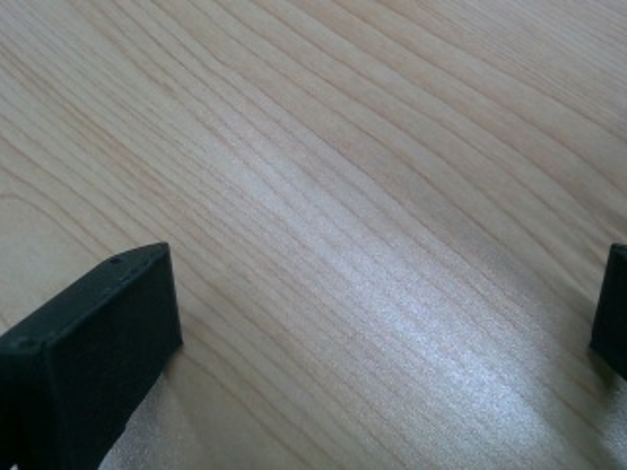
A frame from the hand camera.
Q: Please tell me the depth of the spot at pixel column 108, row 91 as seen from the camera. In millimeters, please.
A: I'd estimate 134mm.
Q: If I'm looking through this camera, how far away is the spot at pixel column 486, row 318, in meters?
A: I'd estimate 0.095m.
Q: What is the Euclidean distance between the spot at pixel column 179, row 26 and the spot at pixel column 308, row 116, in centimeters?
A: About 6.0cm.
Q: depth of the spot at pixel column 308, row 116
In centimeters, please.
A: I'd say 12.5cm.
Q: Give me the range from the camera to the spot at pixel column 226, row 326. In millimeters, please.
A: Around 99mm.
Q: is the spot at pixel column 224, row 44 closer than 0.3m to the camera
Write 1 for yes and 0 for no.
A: 1
